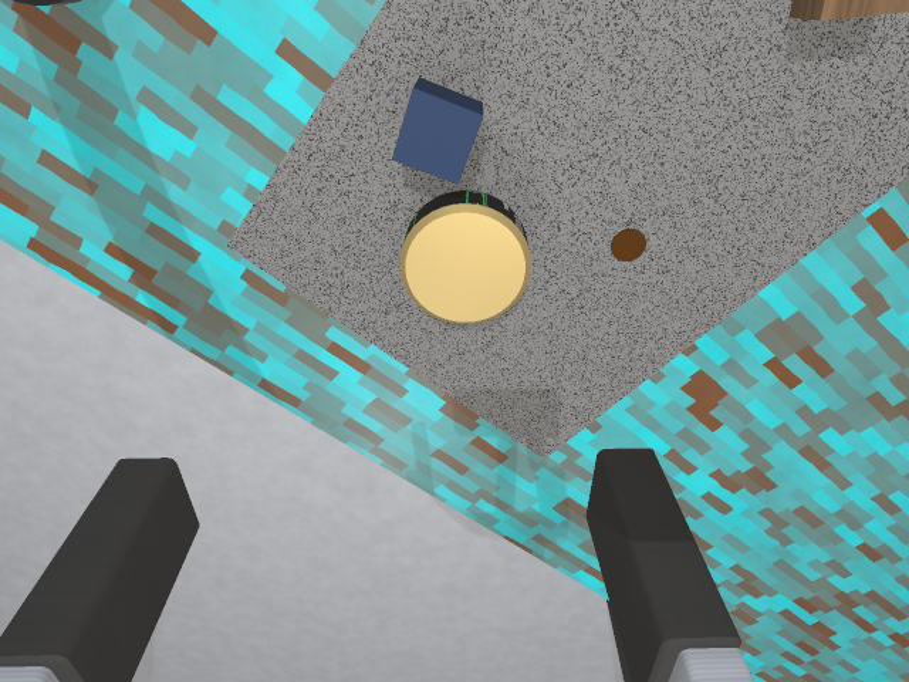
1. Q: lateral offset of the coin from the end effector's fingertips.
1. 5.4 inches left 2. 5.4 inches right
2.
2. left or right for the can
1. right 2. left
1.
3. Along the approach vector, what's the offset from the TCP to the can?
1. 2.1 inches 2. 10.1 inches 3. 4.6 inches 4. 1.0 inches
2.
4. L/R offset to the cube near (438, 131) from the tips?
0.3 inches right
